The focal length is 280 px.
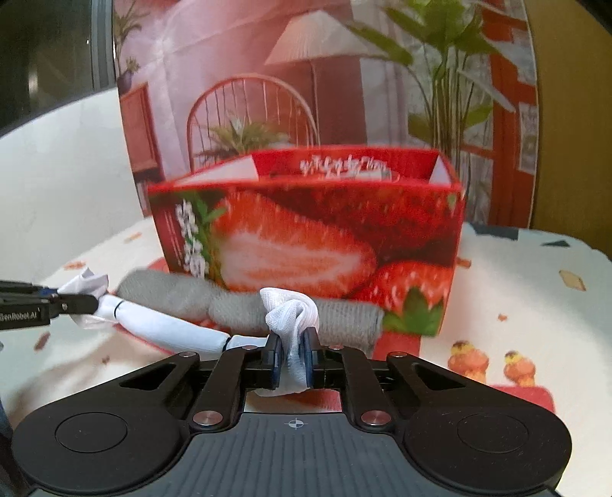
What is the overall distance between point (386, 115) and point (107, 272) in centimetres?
62.8

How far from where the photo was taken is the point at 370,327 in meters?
0.205

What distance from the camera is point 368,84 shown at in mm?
511

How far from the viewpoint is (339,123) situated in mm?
585

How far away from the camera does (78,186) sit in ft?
3.138

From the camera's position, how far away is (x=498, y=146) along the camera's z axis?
1.459 feet

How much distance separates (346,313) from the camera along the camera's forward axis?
0.696 feet

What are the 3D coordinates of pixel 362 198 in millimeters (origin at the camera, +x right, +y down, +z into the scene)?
(48, -48, 192)

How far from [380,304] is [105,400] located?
213 mm

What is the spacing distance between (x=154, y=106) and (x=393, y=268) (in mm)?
924

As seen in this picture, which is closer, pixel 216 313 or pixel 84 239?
pixel 216 313

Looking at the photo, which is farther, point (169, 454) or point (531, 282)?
point (531, 282)

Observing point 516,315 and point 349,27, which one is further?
point 349,27

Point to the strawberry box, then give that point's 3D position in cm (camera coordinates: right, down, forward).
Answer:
[306, 229], at (1.0, -2.9, 22.4)

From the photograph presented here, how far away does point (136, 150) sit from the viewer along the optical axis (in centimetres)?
86.9

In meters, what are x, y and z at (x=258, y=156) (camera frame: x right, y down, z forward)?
(-0.060, -0.187, 0.456)

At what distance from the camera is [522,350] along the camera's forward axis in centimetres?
18.7

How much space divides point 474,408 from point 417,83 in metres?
0.623
